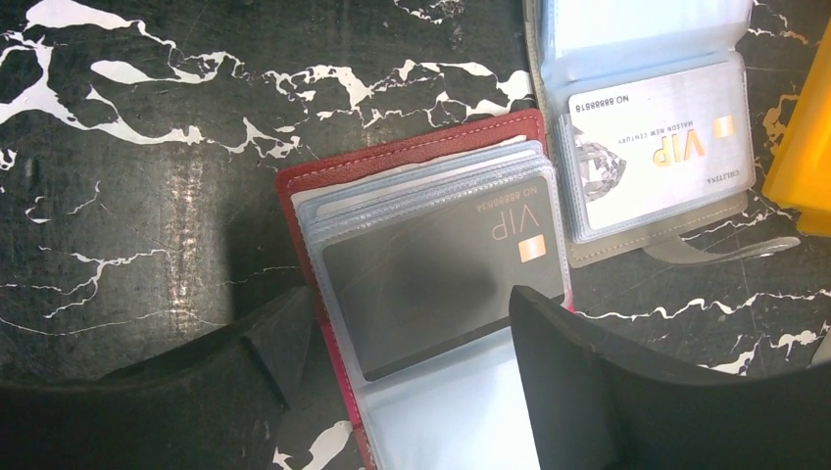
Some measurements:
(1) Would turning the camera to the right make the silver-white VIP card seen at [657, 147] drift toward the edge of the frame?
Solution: no
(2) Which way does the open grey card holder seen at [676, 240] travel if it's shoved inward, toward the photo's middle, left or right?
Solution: left
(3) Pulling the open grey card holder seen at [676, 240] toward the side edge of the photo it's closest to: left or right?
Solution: right
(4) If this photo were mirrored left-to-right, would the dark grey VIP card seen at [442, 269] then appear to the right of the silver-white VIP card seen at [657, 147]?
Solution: yes
